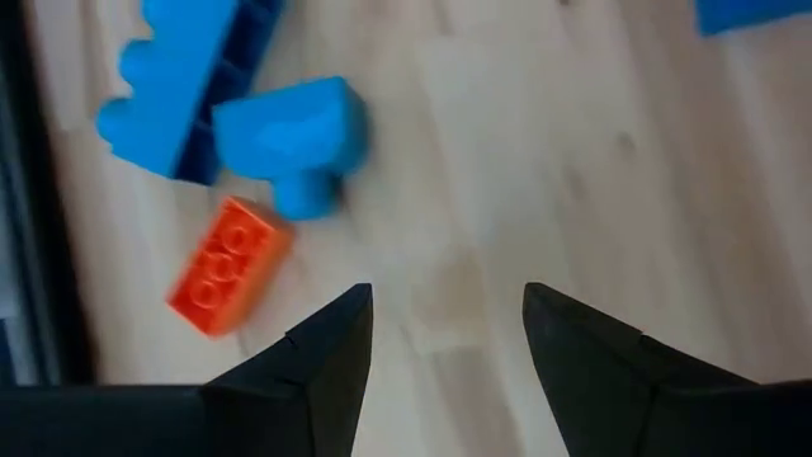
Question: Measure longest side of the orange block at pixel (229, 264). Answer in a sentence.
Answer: At its longest, the orange block at pixel (229, 264) measures roughly 6.8 centimeters.

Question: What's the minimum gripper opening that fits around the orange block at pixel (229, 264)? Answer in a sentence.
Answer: The true width of the orange block at pixel (229, 264) is 3.8 centimeters.

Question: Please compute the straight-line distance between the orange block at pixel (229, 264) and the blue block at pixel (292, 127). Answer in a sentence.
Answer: As the crow flies, the orange block at pixel (229, 264) to the blue block at pixel (292, 127) is 7.4 centimeters.

